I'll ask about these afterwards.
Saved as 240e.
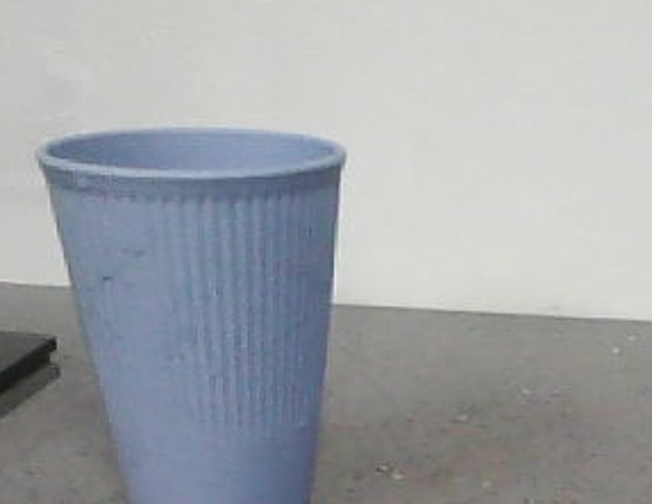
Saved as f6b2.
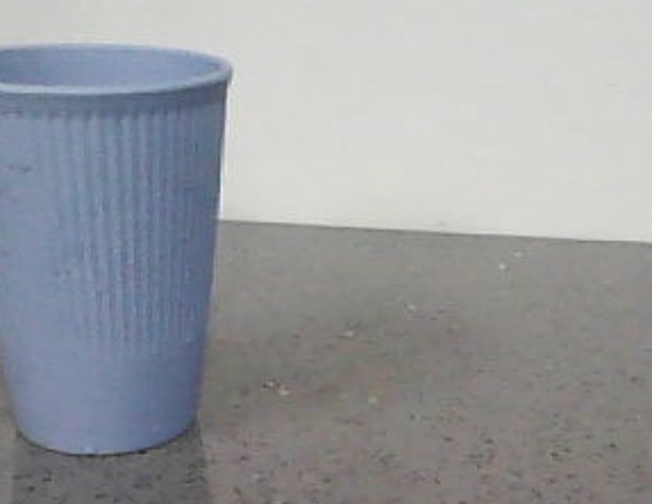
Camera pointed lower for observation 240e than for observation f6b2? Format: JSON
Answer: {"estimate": "no"}
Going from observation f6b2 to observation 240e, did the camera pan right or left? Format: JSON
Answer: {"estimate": "left"}
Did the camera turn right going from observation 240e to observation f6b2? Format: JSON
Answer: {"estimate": "yes"}
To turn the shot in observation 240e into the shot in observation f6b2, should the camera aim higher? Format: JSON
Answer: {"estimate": "no"}
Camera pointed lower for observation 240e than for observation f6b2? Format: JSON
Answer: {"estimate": "no"}
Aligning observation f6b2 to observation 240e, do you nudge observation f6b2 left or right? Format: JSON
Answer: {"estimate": "right"}
